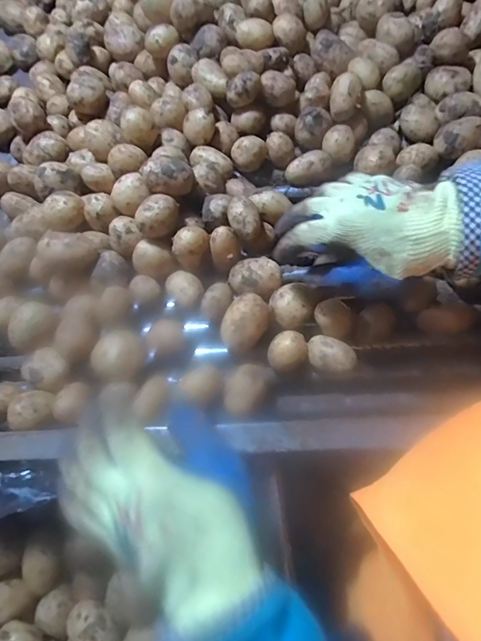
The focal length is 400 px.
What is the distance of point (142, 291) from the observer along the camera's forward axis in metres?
0.45

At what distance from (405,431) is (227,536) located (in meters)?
0.19

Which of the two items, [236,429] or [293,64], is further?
[293,64]

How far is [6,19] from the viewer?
2.196ft

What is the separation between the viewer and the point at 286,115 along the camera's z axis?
1.716 ft

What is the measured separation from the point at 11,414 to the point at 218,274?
0.829ft

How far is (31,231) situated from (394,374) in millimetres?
452

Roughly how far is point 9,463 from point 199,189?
0.34 metres

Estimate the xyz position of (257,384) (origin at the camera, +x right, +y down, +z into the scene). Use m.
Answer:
(0.016, 0.061, 0.382)

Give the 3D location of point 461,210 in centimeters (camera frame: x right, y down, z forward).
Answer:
(15.2, -7.5, 27.6)

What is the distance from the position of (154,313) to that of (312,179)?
0.840 feet

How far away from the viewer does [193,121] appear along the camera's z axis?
49.4 centimetres

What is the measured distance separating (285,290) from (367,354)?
11.0 cm

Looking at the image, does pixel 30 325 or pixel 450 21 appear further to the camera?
pixel 450 21

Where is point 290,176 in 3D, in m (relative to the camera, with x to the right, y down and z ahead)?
(0.064, -0.183, 0.511)

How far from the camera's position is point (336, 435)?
348 mm

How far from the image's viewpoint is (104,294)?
0.44m

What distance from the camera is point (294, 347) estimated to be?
39.9 centimetres

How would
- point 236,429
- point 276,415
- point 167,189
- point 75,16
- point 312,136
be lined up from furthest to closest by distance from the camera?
point 75,16 → point 312,136 → point 167,189 → point 276,415 → point 236,429

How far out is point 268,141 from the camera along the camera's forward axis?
508mm

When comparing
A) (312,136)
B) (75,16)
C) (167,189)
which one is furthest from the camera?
(75,16)

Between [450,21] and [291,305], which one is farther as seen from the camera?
[450,21]

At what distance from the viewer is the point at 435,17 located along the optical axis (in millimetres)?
535
